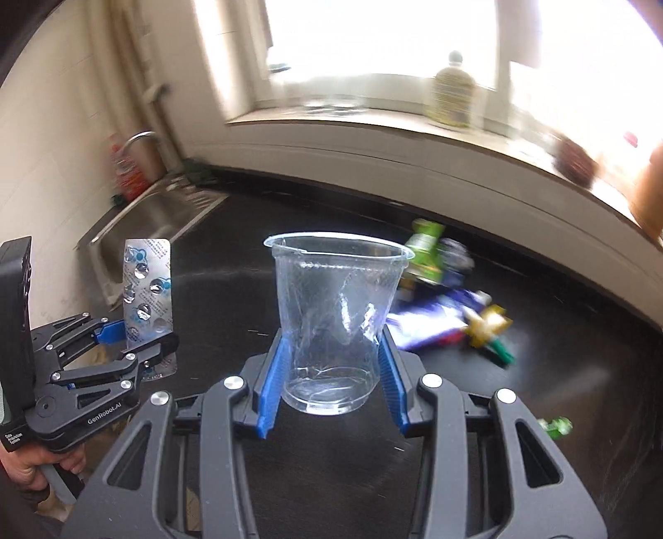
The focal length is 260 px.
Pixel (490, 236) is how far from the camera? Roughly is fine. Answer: It's 34 centimeters away.
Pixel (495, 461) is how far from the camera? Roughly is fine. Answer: It's 5 centimeters away.
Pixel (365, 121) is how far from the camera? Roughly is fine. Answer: It's 34 centimeters away.
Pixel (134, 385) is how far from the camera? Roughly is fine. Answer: It's 11 centimeters away.
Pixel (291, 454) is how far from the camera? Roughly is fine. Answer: It's 22 centimeters away.
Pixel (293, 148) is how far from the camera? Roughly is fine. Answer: It's 45 centimeters away.
